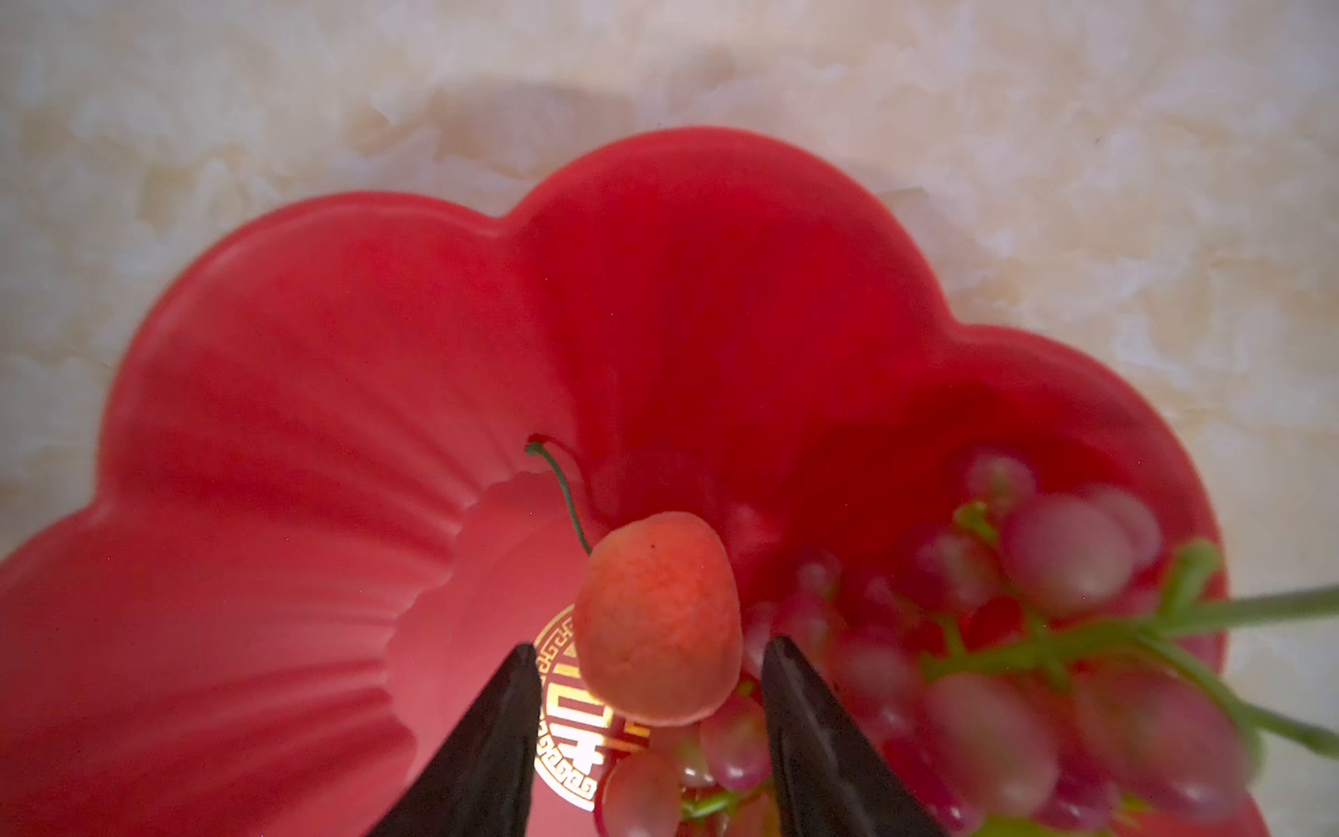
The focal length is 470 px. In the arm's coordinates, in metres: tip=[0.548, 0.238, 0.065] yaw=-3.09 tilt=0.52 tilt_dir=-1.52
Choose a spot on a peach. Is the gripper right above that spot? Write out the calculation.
Peach: pixel (655, 616)
Spot straight below the gripper: (646, 659)
Gap right in the picture ≈ 0.001 m
Gap up in the picture ≈ 0.008 m
Picture right, in the arm's axes = (cos(yaw), sin(yaw)) = (cos(-3.09), sin(-3.09)) = (-0.999, -0.052)
Picture up, in the arm's axes = (-sin(yaw), cos(yaw)) = (0.052, -0.999)
Move = gap right × picture right + gap up × picture up = 0.001 × (-0.999, -0.052) + 0.008 × (0.052, -0.999) = (-0.001, -0.008) m
Target = tip + move = (0.548, 0.238) + (-0.001, -0.008) = (0.547, 0.230) m
Length of the move = √((-0.001)² + (-0.008)²) = 0.008 m
Lined up (within 0.02 m)? 0.008 < 0.02, so yes
